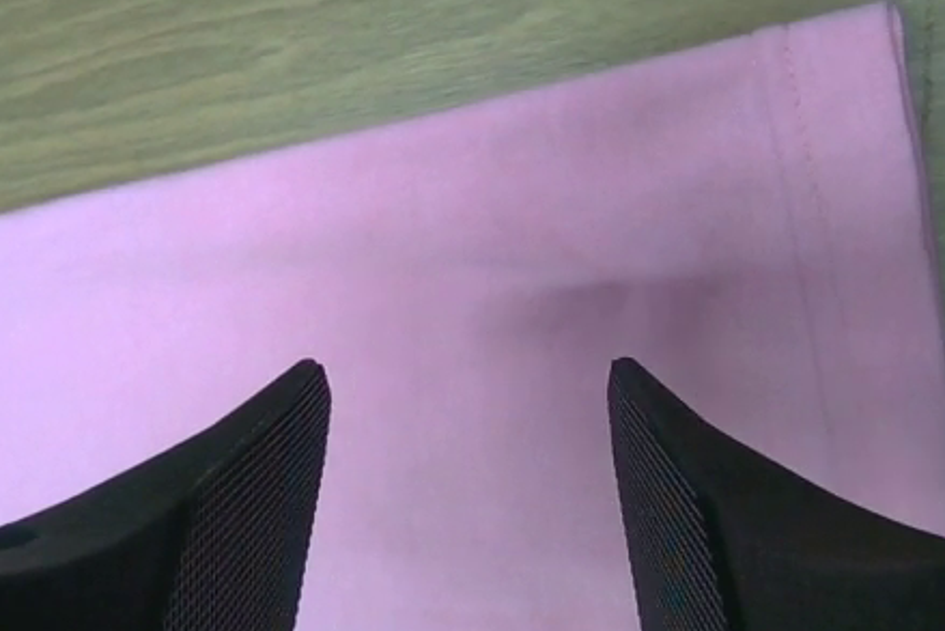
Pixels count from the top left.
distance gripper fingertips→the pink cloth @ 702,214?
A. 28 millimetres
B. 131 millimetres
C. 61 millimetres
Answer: C
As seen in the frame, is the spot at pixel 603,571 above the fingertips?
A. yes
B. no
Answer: B
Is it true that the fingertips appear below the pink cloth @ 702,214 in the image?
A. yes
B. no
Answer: A
